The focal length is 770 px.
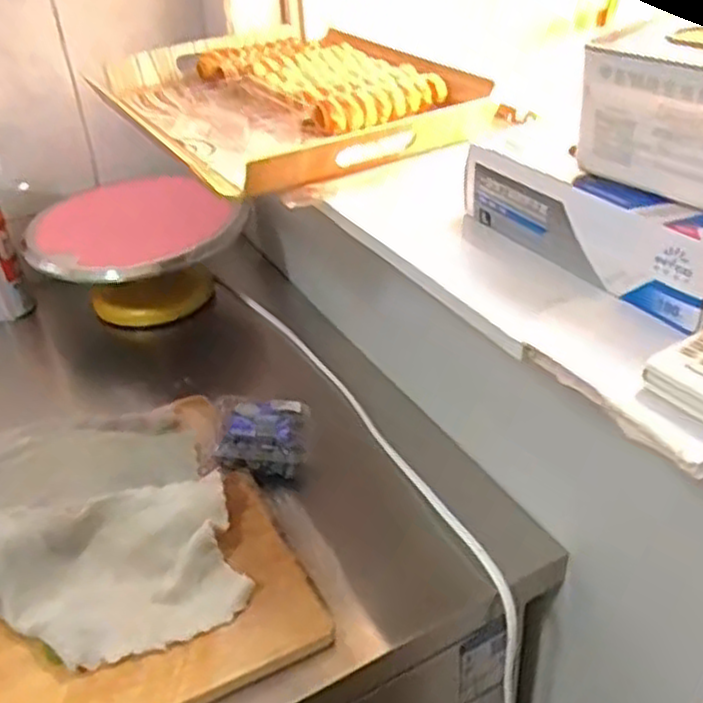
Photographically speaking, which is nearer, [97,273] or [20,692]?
[20,692]

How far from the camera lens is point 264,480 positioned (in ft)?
2.605

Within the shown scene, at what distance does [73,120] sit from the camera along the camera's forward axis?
41.76 inches

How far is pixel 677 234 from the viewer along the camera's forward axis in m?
0.436

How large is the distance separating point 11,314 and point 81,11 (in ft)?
1.362

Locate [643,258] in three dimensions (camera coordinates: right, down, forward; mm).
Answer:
(174, -56, 460)

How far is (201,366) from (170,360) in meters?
0.045

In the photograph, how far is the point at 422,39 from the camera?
3.648ft

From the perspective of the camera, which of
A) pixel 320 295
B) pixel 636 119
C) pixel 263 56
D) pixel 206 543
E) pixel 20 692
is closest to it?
pixel 636 119

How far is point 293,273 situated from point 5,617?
24.07 inches

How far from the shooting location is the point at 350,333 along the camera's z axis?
966 millimetres

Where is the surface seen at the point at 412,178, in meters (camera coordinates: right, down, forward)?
(0.054, -0.152, 0.677)

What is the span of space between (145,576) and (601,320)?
0.428m

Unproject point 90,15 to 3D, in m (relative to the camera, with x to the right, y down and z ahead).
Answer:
(-0.343, -0.442, 1.007)

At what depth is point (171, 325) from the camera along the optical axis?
1081 millimetres

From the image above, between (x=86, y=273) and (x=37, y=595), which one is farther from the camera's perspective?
(x=86, y=273)

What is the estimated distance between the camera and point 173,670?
600mm

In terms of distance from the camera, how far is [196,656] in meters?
0.610

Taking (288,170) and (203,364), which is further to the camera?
(203,364)

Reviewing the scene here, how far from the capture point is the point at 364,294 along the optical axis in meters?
0.907

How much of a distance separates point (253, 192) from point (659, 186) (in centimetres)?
30.9

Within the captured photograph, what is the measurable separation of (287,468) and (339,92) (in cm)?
38.0

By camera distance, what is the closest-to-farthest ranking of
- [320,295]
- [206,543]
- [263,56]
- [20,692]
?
1. [20,692]
2. [206,543]
3. [263,56]
4. [320,295]
